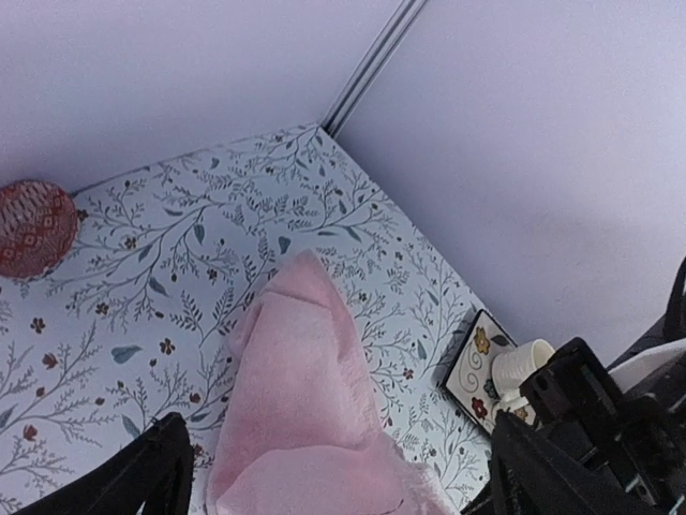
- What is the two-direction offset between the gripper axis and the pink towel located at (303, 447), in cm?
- Left: 3.9 cm, down: 25.3 cm
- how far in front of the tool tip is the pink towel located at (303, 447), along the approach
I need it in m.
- 0.166 m
